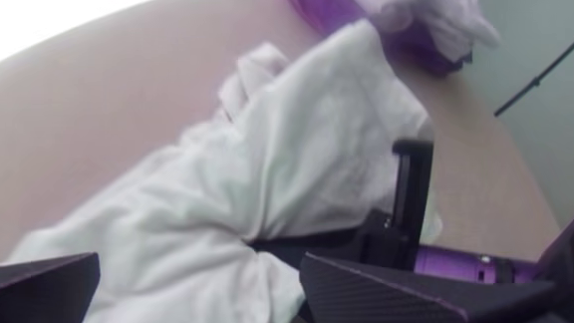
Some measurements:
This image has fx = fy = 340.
Query: What is the true 3D distance from pixel (323,193) to pixel (260,224)?
A) 0.022 m
B) 0.091 m
C) 0.044 m
Result: C) 0.044 m
Query: What is the true 3D distance from pixel (153,133) to pixel (54,133)?
A) 0.039 m
B) 0.011 m
C) 0.021 m
D) 0.073 m
Result: D) 0.073 m
Query: What is the true 3D distance from pixel (184,178) to pixel (302,230)?
A) 0.082 m
B) 0.298 m
C) 0.566 m
D) 0.157 m
Result: A) 0.082 m
